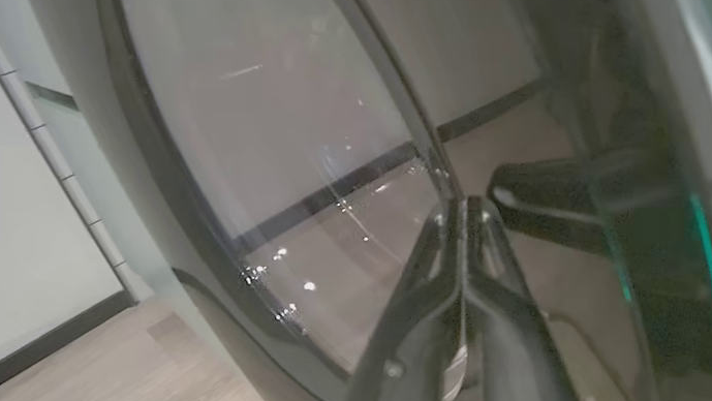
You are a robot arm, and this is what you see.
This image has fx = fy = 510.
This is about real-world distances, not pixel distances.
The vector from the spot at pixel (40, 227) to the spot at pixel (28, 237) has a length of 0.029 meters.
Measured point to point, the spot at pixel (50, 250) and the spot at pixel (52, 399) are 0.390 meters apart.
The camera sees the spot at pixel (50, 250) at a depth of 1.275 meters.
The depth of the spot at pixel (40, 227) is 1.241 meters.
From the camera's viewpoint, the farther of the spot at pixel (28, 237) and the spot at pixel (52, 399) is the spot at pixel (28, 237).
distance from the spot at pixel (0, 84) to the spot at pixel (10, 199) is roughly 0.237 meters
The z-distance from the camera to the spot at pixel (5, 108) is 1.139 meters.
